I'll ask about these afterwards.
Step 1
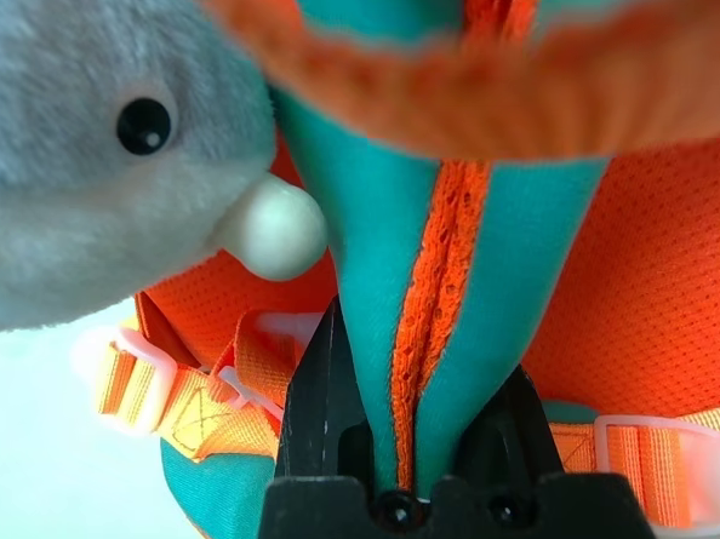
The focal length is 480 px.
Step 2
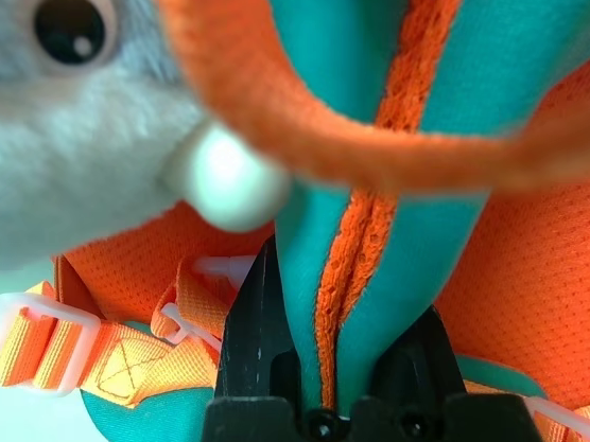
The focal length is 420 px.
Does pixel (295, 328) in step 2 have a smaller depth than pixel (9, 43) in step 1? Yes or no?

no

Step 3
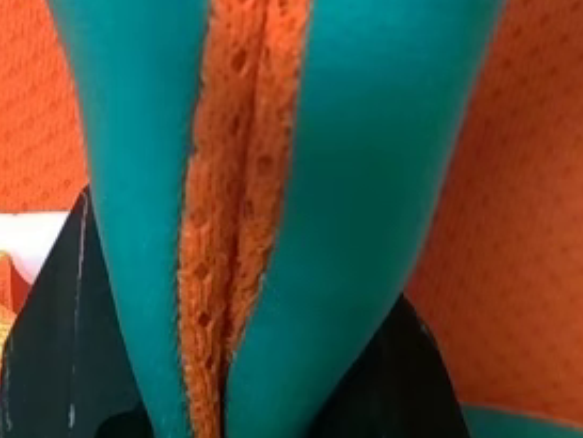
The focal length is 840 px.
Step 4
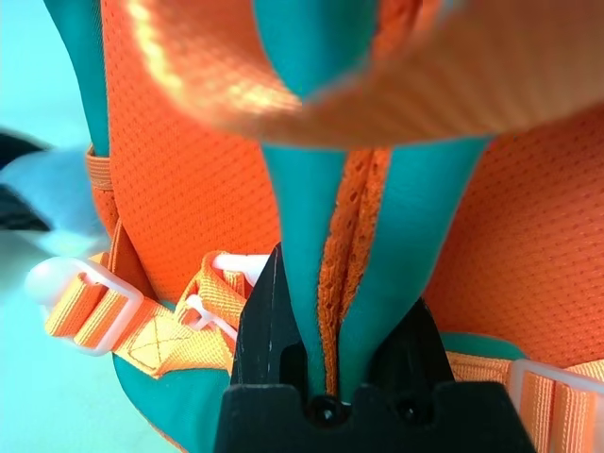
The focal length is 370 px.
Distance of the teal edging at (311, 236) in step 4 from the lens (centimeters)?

6.6 cm

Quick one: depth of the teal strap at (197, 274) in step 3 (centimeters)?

7.0 cm

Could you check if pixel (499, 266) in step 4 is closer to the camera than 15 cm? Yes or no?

yes

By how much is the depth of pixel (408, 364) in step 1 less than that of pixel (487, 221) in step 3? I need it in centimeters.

3.9 cm

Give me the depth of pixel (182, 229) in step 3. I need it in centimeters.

6.8 cm

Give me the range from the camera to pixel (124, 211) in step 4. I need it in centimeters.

13.7 cm

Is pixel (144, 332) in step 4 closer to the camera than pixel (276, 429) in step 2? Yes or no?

no

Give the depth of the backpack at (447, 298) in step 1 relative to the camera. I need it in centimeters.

6.8 cm

